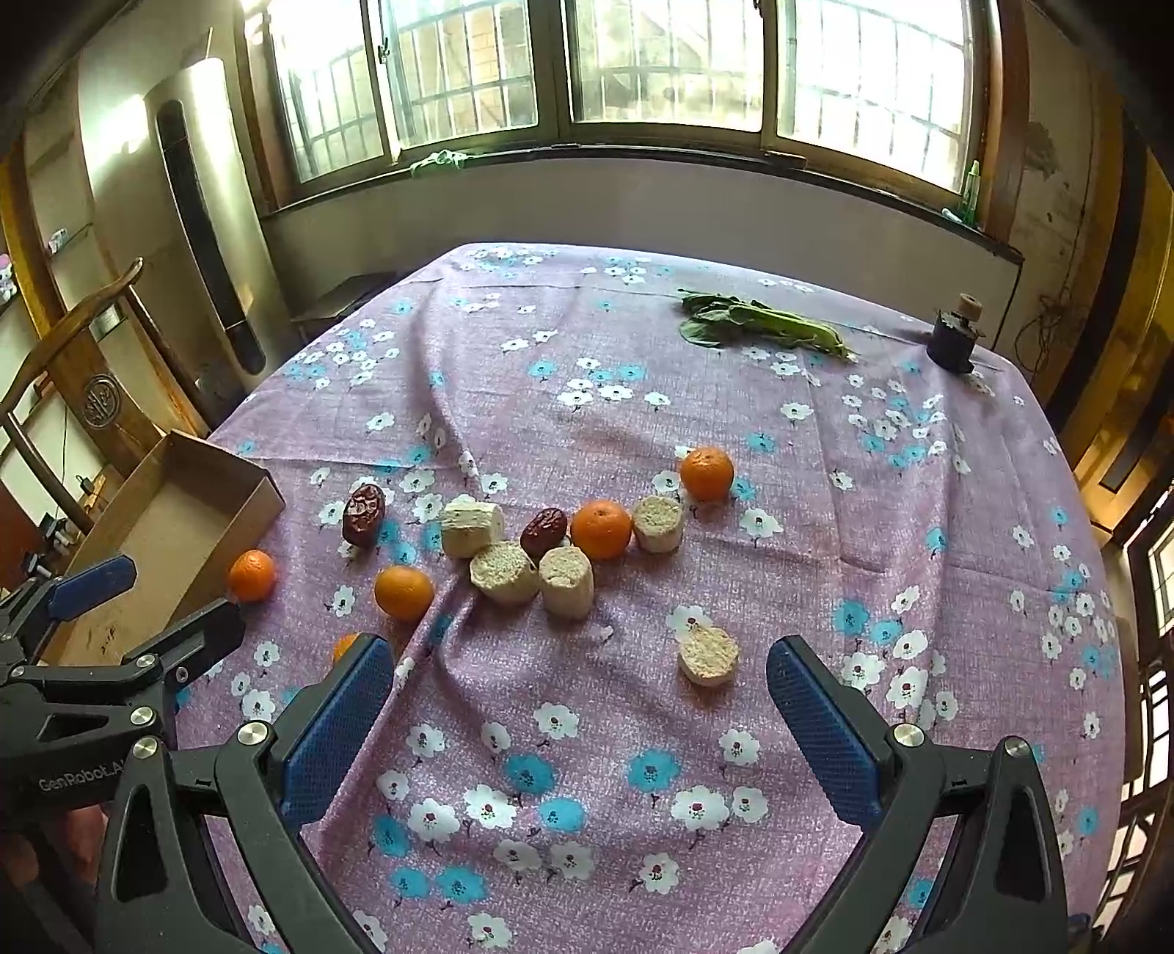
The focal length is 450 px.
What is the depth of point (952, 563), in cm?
23.1
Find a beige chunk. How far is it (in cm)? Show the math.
Position in the image: (564, 571)
Opposite edges: (564, 546), (568, 618)
Size in pixels = √((568 - 564)² + (618 - 546)²) = 72 px
True size ≈ 3.7 cm
Distance = focal length × true size / size in pixels = 450 × 3.7 / 72 = 23.1 cm
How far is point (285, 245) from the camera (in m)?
1.409
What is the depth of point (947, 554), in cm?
23.6
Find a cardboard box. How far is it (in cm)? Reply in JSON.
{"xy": [193, 505], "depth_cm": 29.9}
